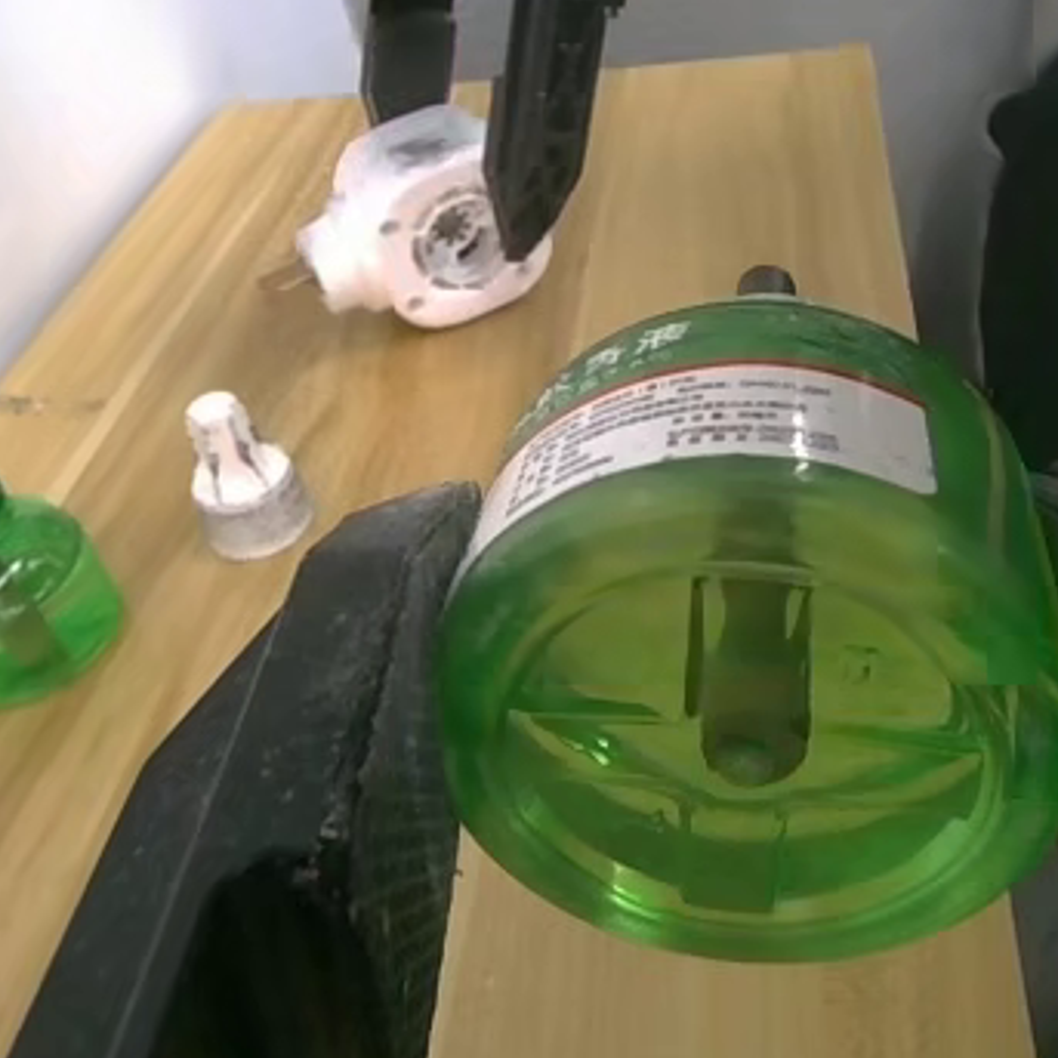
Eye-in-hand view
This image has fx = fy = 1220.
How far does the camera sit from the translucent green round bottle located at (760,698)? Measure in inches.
~3.1 in.

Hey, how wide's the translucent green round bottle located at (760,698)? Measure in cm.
~4.1 cm.

